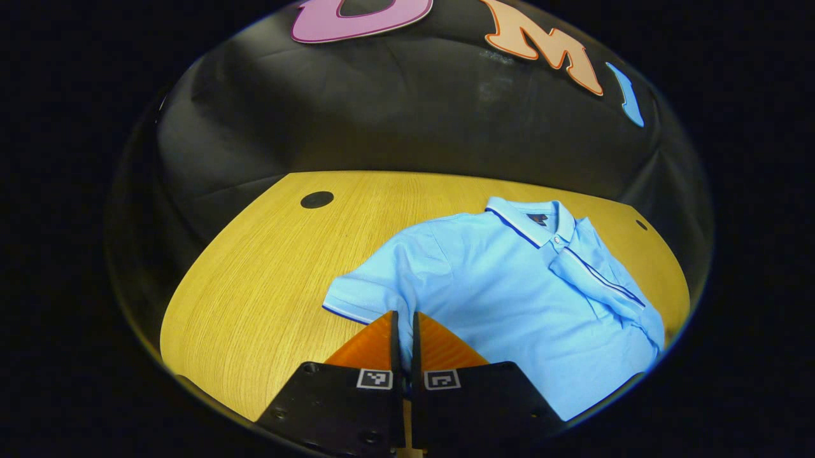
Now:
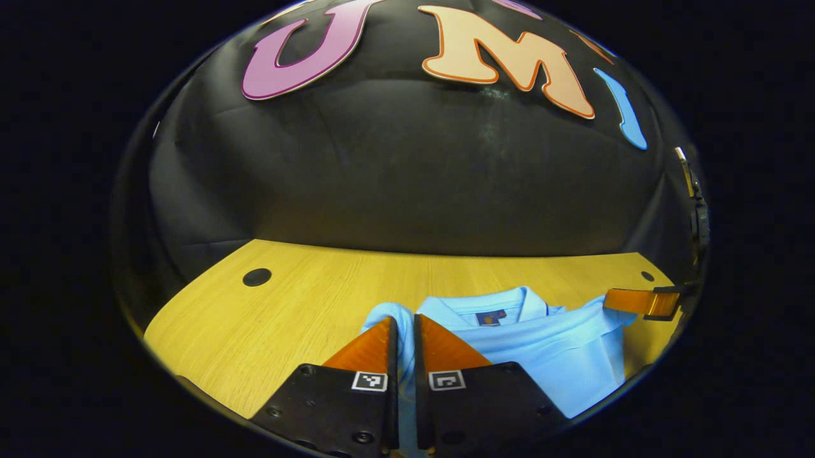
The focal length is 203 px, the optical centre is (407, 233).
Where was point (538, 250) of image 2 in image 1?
[554, 186]
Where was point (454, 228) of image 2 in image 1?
[496, 157]
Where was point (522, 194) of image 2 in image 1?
[547, 140]
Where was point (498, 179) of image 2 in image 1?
[531, 125]
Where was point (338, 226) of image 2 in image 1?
[399, 149]
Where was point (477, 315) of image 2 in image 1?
[528, 215]
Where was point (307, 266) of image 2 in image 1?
[371, 184]
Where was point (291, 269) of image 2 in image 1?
[352, 189]
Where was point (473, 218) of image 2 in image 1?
[511, 151]
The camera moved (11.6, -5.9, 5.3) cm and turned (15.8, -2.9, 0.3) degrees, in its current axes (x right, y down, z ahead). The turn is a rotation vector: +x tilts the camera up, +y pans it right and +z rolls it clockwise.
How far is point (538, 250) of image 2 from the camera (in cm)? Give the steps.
Match in image 1: (554, 186)
Lens distortion: too large to triangulate
Estimated depth ≈ 31.8 cm
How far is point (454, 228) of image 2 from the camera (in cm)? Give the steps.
Match in image 1: (496, 157)
Lens distortion: too large to triangulate
Estimated depth ≈ 30.8 cm
